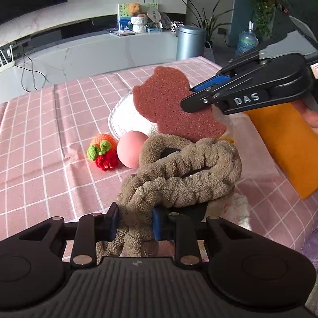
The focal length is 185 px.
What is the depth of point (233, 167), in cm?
13.1
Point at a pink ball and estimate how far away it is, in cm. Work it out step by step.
Position in the image: (131, 149)
Endpoints: (124, 165), (136, 131)
Size in pixels = sqrt((136 - 124)^2 + (165 - 131)^2) = 36 px
True size ≈ 5.0 cm
Depth = focal length * true size / size in pixels = 185 * 5.0 / 36 = 25.7 cm
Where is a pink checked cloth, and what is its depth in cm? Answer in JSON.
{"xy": [26, 151], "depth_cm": 29.9}
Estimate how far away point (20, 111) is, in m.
0.389
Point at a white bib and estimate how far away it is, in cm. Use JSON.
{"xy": [128, 117], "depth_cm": 29.6}
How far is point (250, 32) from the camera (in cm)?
157.0
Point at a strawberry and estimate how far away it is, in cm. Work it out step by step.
Position in the image: (102, 151)
Endpoints: (101, 134), (104, 171)
Size in pixels = sqrt((104 - 101)^2 + (171 - 134)^2) = 37 px
True size ≈ 5.3 cm
Depth = focal length * true size / size in pixels = 185 * 5.3 / 37 = 26.5 cm
